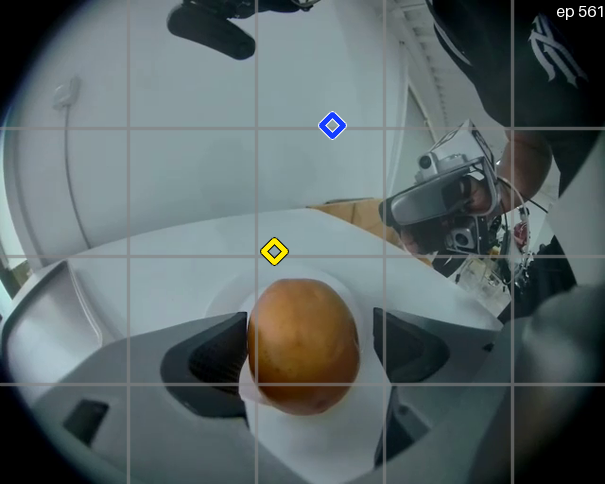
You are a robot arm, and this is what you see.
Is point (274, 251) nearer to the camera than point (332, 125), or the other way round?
Point (274, 251).
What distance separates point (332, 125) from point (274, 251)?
Approximately 72.0 centimeters.
